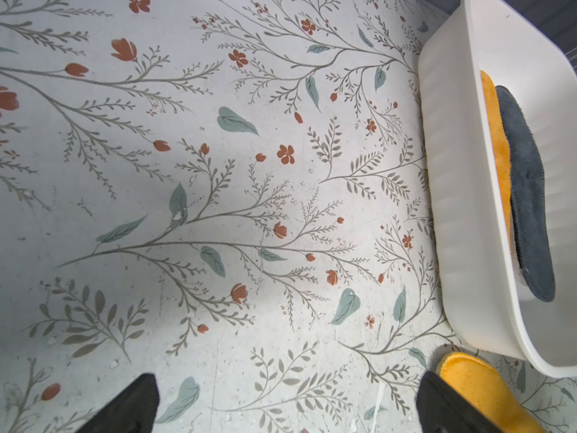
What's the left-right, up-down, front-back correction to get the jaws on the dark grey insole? 11.4 inches to the right, 0.3 inches up, 10.0 inches forward.
